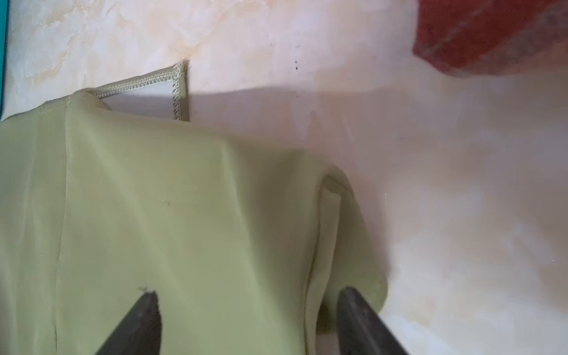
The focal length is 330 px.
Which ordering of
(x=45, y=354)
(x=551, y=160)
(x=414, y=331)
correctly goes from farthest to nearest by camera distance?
(x=45, y=354) → (x=414, y=331) → (x=551, y=160)

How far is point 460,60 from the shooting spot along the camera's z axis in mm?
109

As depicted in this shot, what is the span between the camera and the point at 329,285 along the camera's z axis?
157 mm

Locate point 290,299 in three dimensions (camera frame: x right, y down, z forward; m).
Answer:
(0.001, 0.048, 0.154)

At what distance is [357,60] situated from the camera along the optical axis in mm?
154

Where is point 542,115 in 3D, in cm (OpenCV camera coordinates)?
(9.1, -2.2, 12.7)

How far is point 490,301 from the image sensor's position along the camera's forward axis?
5.44 inches

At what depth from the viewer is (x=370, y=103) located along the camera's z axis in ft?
0.500

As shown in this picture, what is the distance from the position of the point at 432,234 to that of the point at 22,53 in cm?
38.8

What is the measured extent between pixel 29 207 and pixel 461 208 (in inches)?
13.23

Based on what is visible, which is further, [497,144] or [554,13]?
[497,144]

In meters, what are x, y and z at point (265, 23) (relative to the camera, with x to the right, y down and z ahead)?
(-0.011, -0.081, 0.175)

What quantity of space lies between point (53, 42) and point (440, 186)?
0.331 metres

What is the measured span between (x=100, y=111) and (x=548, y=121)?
0.242 m

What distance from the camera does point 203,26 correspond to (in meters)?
0.194

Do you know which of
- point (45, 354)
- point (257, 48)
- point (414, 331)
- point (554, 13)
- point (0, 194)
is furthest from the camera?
point (0, 194)

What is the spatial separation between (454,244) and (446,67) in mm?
65

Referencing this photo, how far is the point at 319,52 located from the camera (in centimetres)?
16.2

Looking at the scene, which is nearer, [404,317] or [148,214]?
[404,317]

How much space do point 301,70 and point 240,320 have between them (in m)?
0.120

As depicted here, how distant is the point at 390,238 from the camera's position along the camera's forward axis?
0.152m

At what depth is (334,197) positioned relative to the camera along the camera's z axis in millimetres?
152

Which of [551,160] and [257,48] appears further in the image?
[257,48]
